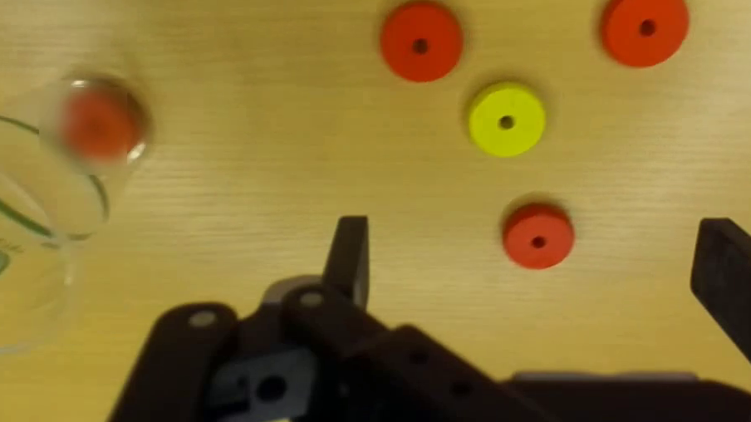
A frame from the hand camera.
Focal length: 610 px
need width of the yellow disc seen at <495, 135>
36 millimetres or so.
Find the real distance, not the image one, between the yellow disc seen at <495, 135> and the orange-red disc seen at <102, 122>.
I'd say 185 millimetres.
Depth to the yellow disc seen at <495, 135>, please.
Somewhere near 294 millimetres.
